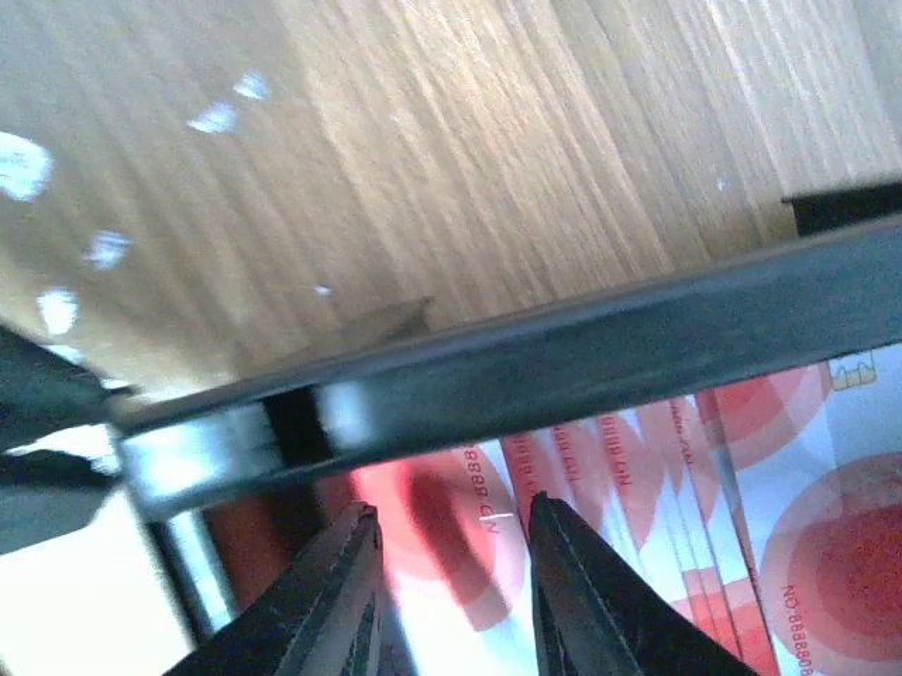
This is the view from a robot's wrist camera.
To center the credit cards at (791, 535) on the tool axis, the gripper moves 70 mm to the right and 15 mm down.
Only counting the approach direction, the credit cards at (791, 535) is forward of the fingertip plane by 13 mm.
